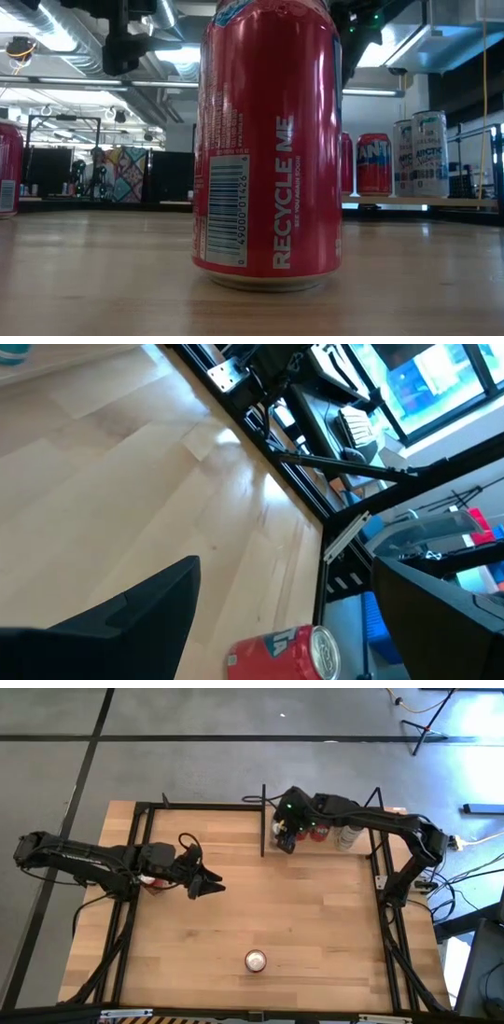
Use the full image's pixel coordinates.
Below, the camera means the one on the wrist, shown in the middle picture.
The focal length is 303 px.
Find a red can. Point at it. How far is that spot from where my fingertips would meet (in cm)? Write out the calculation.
Where the fingertips would meet: at (285, 568), depth ~ 11.0 cm
Red can: at (282, 652), depth ~ 30.8 cm
Forward = object depth - fingertip depth = 30.8 - 11.0 = 19.8 cm
Right of the fingertips ~ 1.5 cm
Down from the fingertips ~ 12.2 cm
Total distance = sqrt(forward**2 + right**2 + down**2) = sqrt(19.8**2 + 1.5**2 + 12.2**2) = 23.3 cm
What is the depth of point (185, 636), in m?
0.09
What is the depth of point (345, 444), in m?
0.96
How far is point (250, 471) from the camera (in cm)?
59.4
